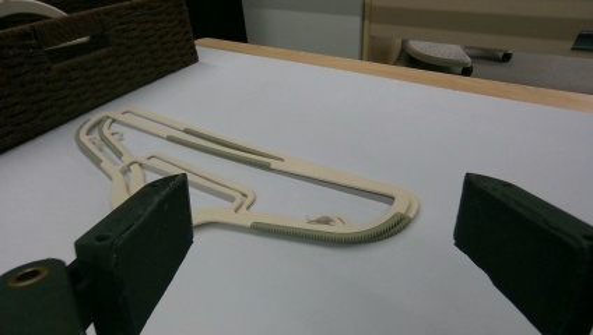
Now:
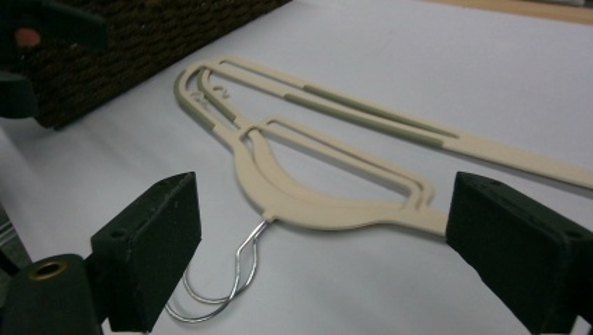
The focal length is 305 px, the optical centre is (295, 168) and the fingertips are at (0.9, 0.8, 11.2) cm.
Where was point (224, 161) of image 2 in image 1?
[104, 188]
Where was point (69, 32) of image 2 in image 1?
out of view
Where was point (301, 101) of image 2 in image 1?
[178, 140]
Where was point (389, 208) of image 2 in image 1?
[216, 212]
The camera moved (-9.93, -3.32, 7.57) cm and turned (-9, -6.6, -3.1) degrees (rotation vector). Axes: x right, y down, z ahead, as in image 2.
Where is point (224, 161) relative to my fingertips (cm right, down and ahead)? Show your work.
In image 1: (104, 188)
Lens distortion: small
Corrected for the turn = (104, 188) rotated by (9, 6.6, 3.1) degrees = (150, 131)
Disparity in x = 150 − 224 = -74 px
Pixels from centre = 150 − 295 = -145 px
Depth = (focal length × move right − pixels from centre × move ahead) / disparity = (305 × (-9.93) − (-145) × 7.57) / (-74) = (-3028.65 − (-1097.65)) / (-74) = -1931 / (-74) = 26.1 cm
Right of the camera = (x − centre x) × depth / focal length = (224 − 295) × 26.1 / 305 = -6.1 cm
Down from the camera = (y − centre y) × depth / focal length = (161 − 168) × 26.1 / 305 = -0.6 cm
From the fingertips = (right, down, depth) − fingertips = (-6.1, -0.6, 26.1) − (0.9, 0.8, 11.2) = (-7.0, -1.4, 14.9) cm
Is that point where the fingertips would close? no
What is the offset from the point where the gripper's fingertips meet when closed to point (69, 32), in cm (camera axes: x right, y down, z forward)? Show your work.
In image 1: out of view, so can't triangulate
Depth by eye ≈ 22.1 cm
Right of the camera ≈ -16.6 cm
Down from the camera ≈ -10.0 cm
From the fingertips = (right, down, depth) − fingertips = (-16.6, -10.0, 22.1) − (0.9, 0.8, 11.2) = (-17.5, -10.8, 10.9) cm
Is that point where the fingertips would close? no
